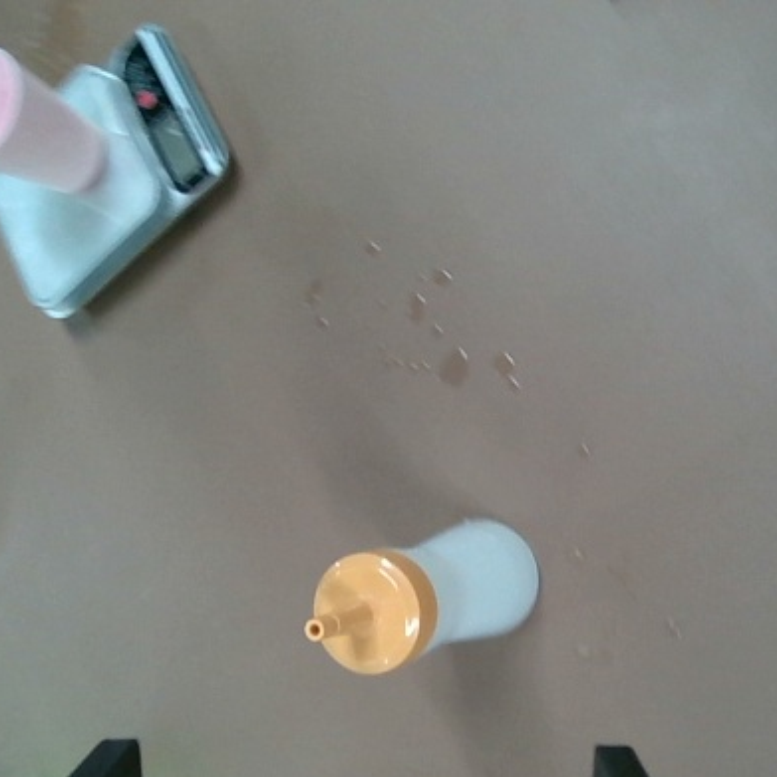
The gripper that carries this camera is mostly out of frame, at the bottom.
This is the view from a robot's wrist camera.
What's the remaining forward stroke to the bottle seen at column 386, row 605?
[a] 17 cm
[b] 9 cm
[a] 17 cm
